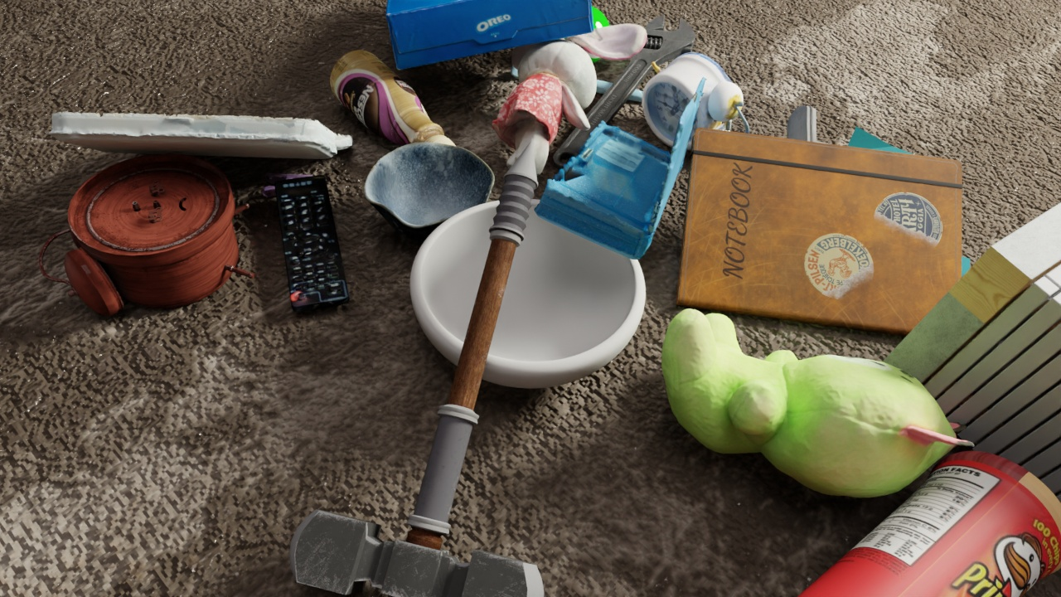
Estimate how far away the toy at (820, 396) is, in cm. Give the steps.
Endpoints: (661, 355), (971, 446)
True size ≈ 22.1 cm
Size in the image = √((971 − 661)² + (446 − 355)²) = 323 px
Focal length ≈ 760 px
Depth = focal length × true size ÷ size in the image = 760 × 22.1 ÷ 323 = 52.0 cm
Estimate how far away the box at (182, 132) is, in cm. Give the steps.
Endpoints: (51, 130), (352, 140)
True size ≈ 26.2 cm
Size in the image = √((352 − 51)² + (140 − 130)²) = 301 px
Depth = focal length × true size ÷ size in the image = 760 × 26.2 ÷ 301 = 66.2 cm
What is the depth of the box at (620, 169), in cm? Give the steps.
Endpoints: (703, 79), (627, 256)
True size ≈ 16.0 cm
Size in the image = √((703 − 627)² + (256 − 79)²) = 193 px
Depth = focal length × true size ÷ size in the image = 760 × 16.0 ÷ 193 = 63.0 cm
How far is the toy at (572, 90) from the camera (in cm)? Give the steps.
Endpoints: (612, 25), (513, 173)
True size ≈ 17.6 cm
Size in the image = √((612 − 513)² + (173 − 25)²) = 178 px
Depth = focal length × true size ÷ size in the image = 760 × 17.6 ÷ 178 = 75.1 cm
